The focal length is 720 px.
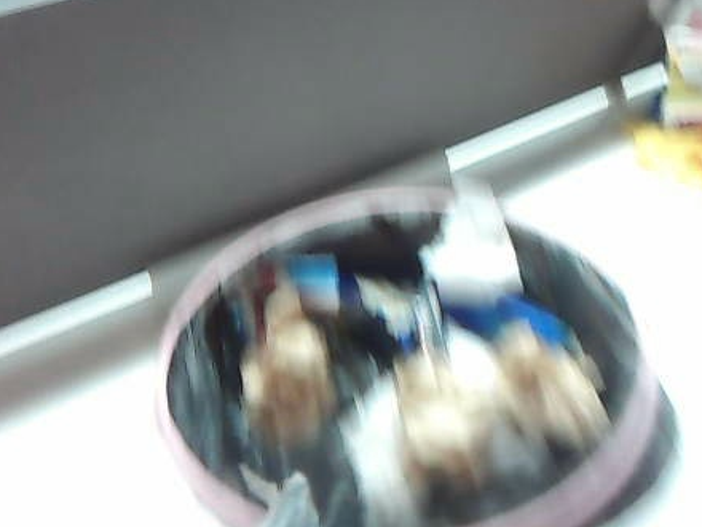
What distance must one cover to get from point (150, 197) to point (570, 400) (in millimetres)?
515

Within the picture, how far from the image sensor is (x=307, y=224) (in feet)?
1.489

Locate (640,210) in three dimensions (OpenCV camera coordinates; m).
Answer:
(0.339, -0.062, 0.829)

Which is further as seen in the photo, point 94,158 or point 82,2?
point 94,158

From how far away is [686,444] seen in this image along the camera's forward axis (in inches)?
23.78

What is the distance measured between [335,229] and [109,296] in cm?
41.7

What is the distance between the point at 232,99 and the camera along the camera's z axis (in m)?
0.711

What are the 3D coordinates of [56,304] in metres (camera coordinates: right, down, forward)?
(-0.299, 0.041, 0.762)

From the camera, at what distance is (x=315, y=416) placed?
1.205 feet

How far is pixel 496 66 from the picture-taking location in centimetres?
85.5

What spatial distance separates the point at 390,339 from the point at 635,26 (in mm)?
738

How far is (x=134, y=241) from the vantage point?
760mm

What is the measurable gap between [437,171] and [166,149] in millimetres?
319

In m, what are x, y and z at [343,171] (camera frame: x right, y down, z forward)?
(-0.008, -0.107, 0.839)

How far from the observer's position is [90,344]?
771 millimetres

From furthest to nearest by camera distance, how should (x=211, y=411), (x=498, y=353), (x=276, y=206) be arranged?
(x=276, y=206)
(x=498, y=353)
(x=211, y=411)

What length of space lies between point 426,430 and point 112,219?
0.497 m

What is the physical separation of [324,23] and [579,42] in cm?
37.5

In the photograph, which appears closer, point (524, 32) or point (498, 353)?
point (498, 353)

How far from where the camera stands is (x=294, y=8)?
0.682 m

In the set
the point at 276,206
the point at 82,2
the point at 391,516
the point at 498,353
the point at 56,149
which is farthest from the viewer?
the point at 276,206

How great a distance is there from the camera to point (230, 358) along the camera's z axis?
40.5 centimetres
